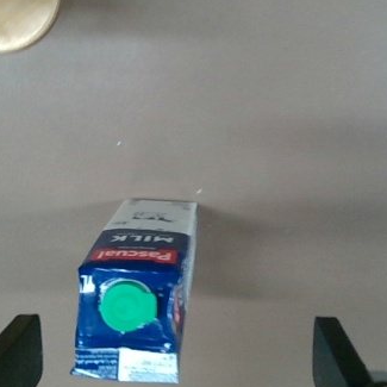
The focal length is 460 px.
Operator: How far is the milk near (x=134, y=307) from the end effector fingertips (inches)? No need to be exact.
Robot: ~5 in
